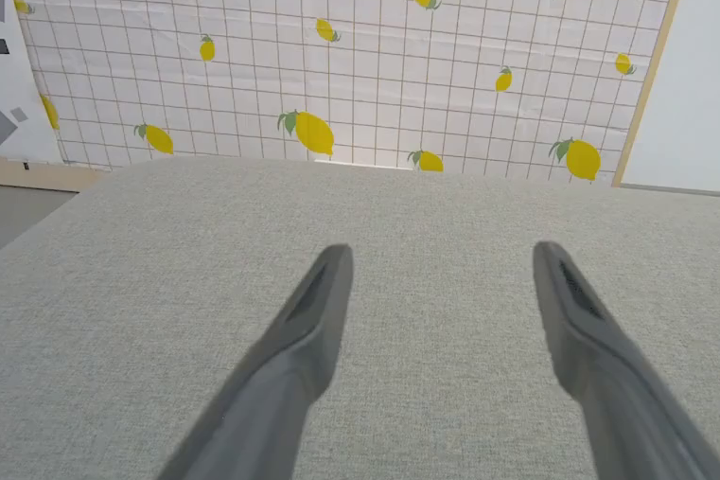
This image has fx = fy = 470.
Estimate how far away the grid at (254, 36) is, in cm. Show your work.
Physical size ≈ 125.5 cm
Edges: (25, 30), (652, 48)
Apparent size = √((652 - 25)² + (48 - 30)²) = 627 px
Depth = focal length · physical size / apparent size = 470 · 125.5 / 627 = 94.1 cm
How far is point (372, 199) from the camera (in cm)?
44.0
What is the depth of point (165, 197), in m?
0.42
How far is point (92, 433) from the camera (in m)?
0.22
